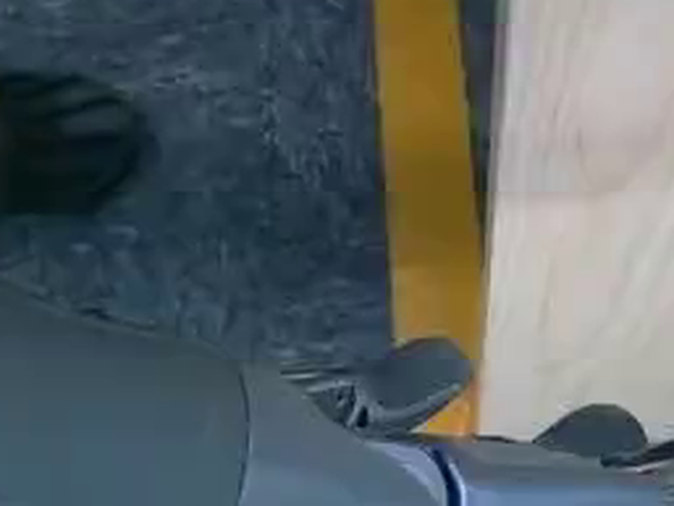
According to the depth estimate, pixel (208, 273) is 76.5 cm from the camera.
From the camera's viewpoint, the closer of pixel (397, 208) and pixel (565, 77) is pixel (565, 77).
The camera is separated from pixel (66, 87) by 79.1 cm.
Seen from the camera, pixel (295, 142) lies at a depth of 79.1 cm.
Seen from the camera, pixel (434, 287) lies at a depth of 76.2 cm.
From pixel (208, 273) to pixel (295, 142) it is 10.4 cm.
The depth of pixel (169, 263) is 76.7 cm.
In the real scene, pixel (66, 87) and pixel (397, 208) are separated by 22.8 cm, point to point.
